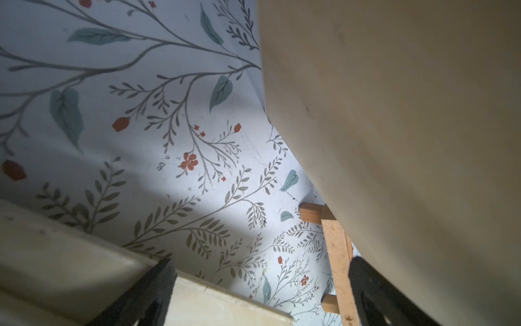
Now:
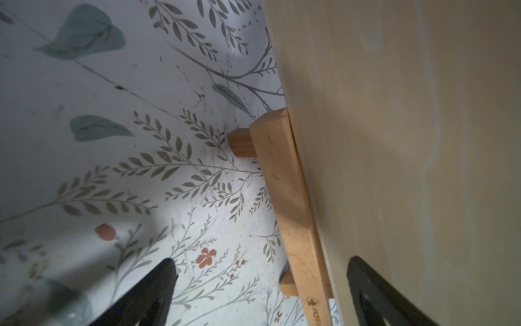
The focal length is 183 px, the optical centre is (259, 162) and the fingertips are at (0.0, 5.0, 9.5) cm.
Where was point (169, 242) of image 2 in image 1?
[294, 268]
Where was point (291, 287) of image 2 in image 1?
[331, 306]
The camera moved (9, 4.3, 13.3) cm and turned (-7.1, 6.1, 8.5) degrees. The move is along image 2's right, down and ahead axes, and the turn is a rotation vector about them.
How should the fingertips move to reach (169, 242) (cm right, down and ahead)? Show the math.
Match in image 1: (294, 268)
Lens distortion: small
With the camera's turn undone = (294, 268) rotated by (7.1, -6.1, -8.5) degrees = (285, 234)
Disparity in x = 285 − 169 = 116 px
Pixels from centre = 285 − 259 = 26 px
Depth = (focal length × move right − pixels from centre × move ahead) / disparity = (183 × 9 − 26 × 13.3) / 116 = (1647 − 345.8) / 116 = 1301.2 / 116 = 11.2 cm
Right of the camera ≈ -5.6 cm
Down from the camera ≈ 4.6 cm
Offset = (right, down, depth) − fingertips = (-5.6, 4.6, 11.2) − (0.0, 5.0, 9.5) = (-5.6, -0.4, 1.7) cm
Between the fingers? no
